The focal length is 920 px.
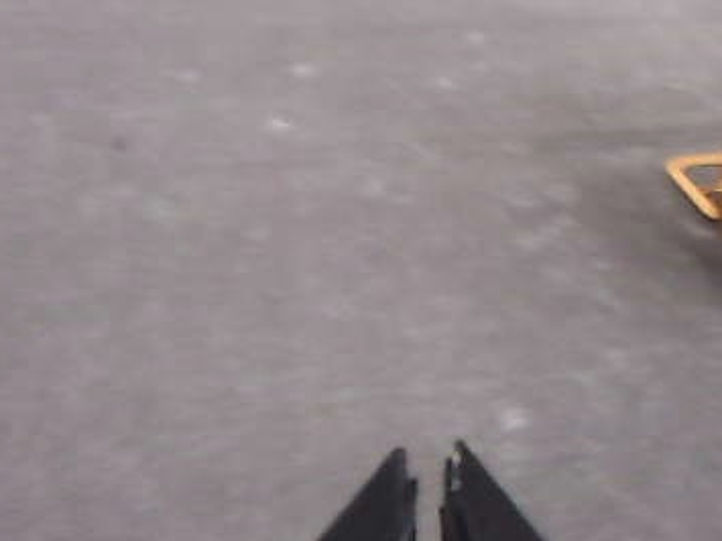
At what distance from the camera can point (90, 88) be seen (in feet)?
1.70

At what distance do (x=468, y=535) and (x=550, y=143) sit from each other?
0.38 metres

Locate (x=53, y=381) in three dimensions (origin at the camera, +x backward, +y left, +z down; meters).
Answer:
(-0.317, 0.101, 0.037)

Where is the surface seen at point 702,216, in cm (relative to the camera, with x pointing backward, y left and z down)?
(-39.4, -14.9, -2.3)

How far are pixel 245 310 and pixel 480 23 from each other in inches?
13.08

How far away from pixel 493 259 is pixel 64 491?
0.18 meters

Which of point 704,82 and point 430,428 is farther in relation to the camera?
point 704,82

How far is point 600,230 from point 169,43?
0.31 m

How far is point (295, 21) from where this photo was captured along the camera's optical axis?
23.94 inches

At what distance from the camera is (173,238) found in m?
0.39

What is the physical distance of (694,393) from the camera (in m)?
0.30

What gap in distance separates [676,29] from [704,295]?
301mm

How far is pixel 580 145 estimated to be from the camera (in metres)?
0.45

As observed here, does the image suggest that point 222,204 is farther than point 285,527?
Yes

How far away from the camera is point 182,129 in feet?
1.56

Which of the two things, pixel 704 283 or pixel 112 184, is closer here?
pixel 704 283

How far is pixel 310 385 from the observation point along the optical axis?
0.31 meters

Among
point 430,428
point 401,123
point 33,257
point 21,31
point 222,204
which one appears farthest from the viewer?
point 21,31

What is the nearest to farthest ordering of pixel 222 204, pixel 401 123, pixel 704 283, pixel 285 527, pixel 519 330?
pixel 285 527 < pixel 519 330 < pixel 704 283 < pixel 222 204 < pixel 401 123

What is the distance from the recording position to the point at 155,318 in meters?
0.34

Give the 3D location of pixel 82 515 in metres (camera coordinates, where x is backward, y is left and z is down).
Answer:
(-0.269, 0.078, 0.069)

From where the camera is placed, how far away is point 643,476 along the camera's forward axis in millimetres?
272

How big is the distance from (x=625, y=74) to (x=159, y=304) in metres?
0.32
